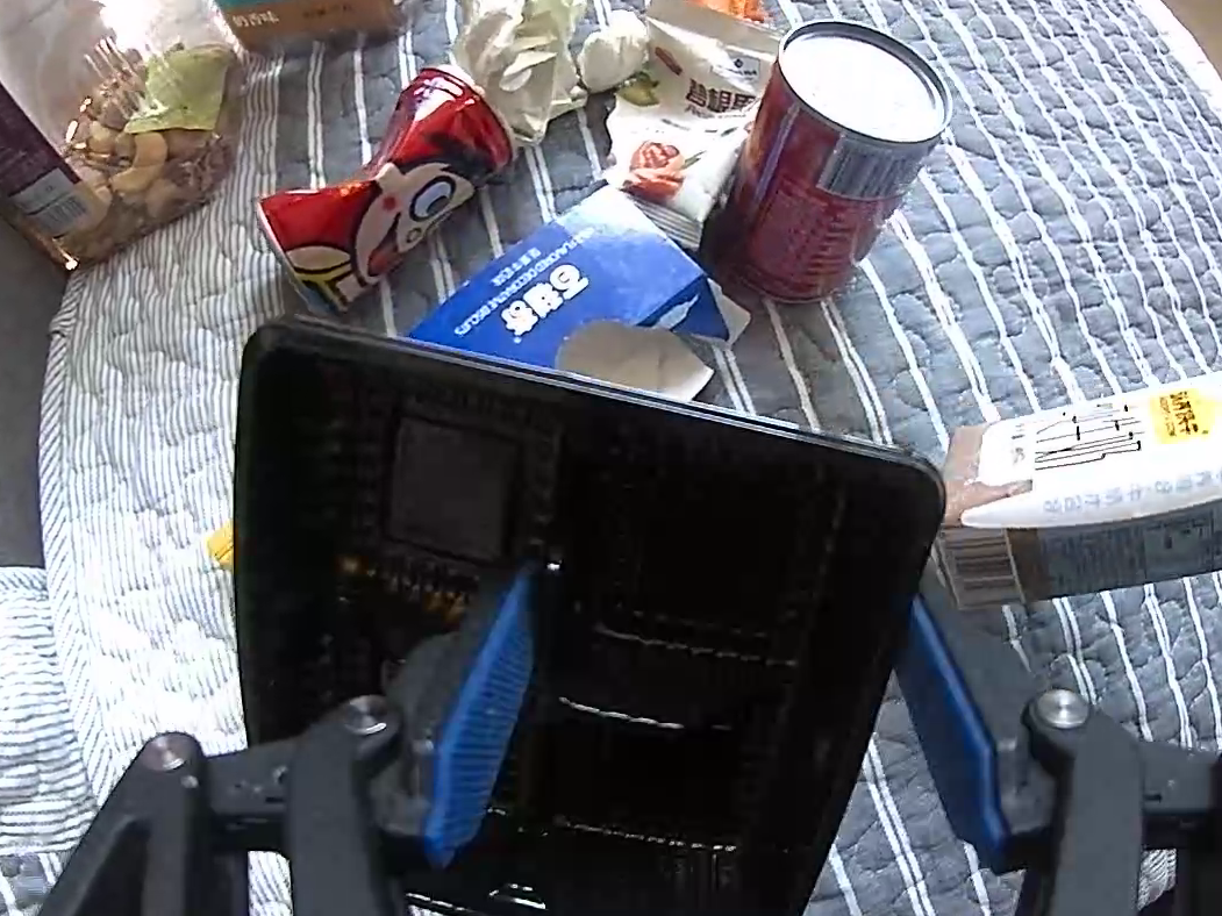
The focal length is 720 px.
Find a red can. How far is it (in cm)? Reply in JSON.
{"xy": [854, 111], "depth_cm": 17.5}
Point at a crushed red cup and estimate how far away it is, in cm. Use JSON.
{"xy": [336, 237], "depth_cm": 18.7}
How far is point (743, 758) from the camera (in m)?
0.132
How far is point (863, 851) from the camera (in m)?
0.190
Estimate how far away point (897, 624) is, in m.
0.104
